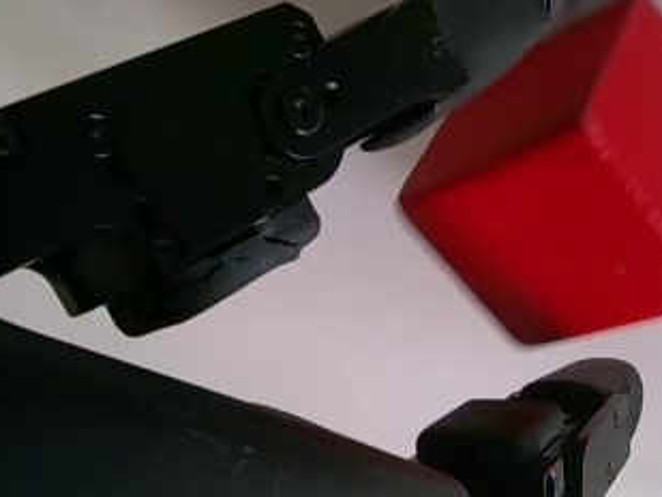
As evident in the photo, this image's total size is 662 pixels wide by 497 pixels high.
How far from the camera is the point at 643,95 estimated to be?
0.15 metres

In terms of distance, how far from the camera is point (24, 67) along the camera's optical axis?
0.939 ft

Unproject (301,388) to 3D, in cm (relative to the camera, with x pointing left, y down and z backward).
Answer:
(1.1, 5.6, -33.6)

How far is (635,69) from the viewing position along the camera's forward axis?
148 mm

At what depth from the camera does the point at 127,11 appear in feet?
0.80

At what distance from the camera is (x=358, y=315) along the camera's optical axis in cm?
28.6

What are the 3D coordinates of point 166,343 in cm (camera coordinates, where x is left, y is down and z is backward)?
(6.8, 4.0, -35.9)

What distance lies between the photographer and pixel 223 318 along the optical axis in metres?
0.33

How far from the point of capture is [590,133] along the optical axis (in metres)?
0.13

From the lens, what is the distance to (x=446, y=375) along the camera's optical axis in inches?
11.26

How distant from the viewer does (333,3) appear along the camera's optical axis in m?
0.21

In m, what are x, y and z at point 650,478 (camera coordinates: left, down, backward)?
(-0.105, 0.076, -0.267)
